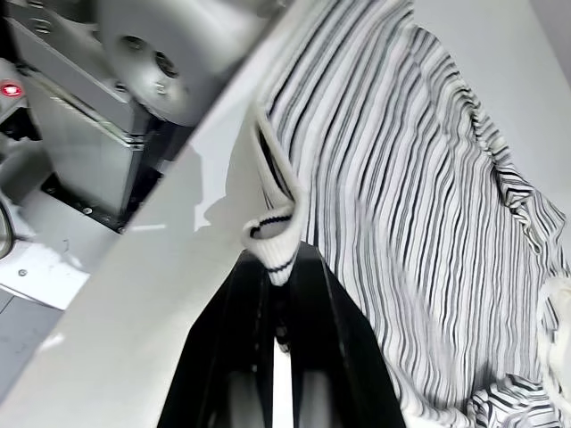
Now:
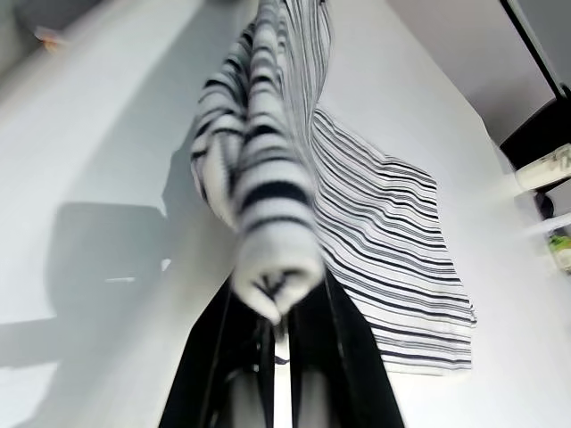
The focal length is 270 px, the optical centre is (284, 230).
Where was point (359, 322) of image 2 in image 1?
on the gripper
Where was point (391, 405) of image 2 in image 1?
on the gripper
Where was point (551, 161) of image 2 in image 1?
out of view
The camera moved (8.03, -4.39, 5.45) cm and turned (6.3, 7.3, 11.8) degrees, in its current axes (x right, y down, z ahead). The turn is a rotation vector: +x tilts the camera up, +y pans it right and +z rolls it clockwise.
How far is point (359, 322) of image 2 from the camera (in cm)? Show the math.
Match in image 1: it moves with the camera, so can't triangulate
Estimated depth ≈ 6.3 cm
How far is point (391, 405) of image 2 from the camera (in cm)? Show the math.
Match in image 1: it moves with the camera, so can't triangulate
Estimated depth ≈ 5.3 cm
